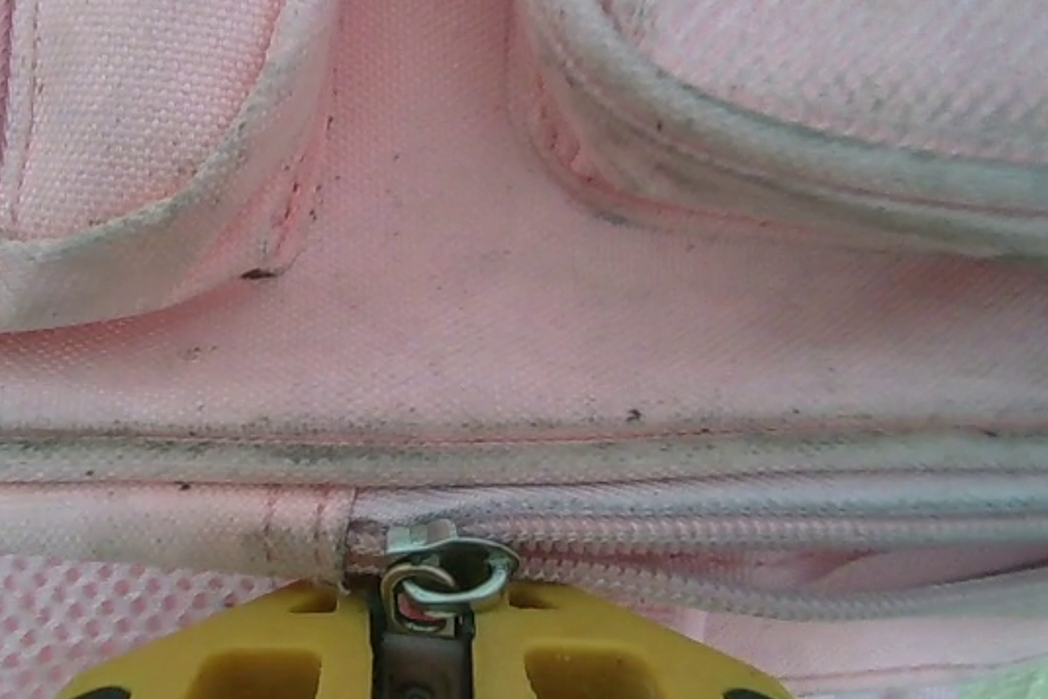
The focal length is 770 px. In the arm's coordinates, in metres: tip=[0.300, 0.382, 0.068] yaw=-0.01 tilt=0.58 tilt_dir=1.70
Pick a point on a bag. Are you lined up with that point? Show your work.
Bag: pixel (737, 386)
Spot straight below the gripper: (428, 600)
Gap right in the picture ≈ 0.037 m
Gap up in the picture ≈ 0.026 m
Picture right, in the arm's axes = (cos(yaw), sin(yaw)) = (cos(-0.01), sin(-0.01)) = (1.000, -0.010)
Picture up, in the arm's axes = (-sin(yaw), cos(yaw)) = (0.010, 1.000)
Move = gap right * picture right + gap up * picture up = 0.037 * (1.000, -0.010) + 0.026 * (0.010, 1.000) = (0.037, 0.026) m
New position = tip + move = (0.300, 0.382) + (0.037, 0.026) = (0.337, 0.408) m
Length of the move = sqrt(0.037^2 + 0.026^2) = 0.045 m
Lined up (within 0.02 m)? 0.045 >= 0.02, so no
